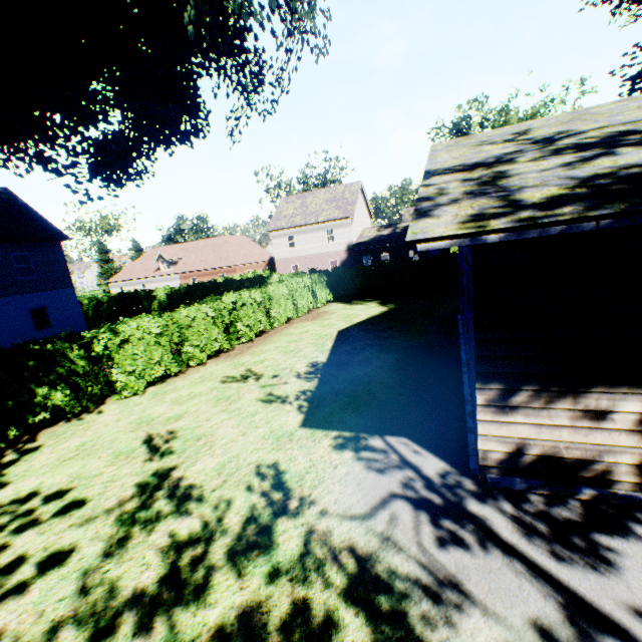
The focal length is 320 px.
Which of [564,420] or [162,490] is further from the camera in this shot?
[162,490]

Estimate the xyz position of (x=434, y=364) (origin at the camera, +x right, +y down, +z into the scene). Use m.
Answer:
(3.29, 1.26, 9.29)

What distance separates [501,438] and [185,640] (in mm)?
4319

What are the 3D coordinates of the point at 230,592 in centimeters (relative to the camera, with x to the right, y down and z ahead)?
(-103, 307, 363)

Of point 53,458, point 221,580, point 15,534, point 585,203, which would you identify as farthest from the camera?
point 53,458

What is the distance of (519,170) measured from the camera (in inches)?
161

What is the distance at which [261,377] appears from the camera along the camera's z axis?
10148 mm

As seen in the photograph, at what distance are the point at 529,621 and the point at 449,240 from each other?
11.9 feet

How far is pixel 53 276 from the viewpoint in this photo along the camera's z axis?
21.9m

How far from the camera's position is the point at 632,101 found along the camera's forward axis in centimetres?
630

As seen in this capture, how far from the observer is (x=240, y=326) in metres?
14.2

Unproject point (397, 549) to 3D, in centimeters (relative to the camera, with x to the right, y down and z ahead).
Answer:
(92, 275, 387)

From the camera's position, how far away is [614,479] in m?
4.02

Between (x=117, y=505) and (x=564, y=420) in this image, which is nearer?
(x=564, y=420)

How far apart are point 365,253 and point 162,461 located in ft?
106

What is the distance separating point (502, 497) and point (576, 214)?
380 cm

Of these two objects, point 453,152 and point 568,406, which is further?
point 453,152

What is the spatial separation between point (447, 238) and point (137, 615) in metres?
5.11

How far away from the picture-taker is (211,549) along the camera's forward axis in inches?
166

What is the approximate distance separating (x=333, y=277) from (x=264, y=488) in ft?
62.4

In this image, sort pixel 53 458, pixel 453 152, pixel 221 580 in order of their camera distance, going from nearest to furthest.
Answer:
pixel 221 580 → pixel 453 152 → pixel 53 458

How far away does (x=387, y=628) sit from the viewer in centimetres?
309

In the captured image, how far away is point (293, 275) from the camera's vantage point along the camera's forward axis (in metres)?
24.3
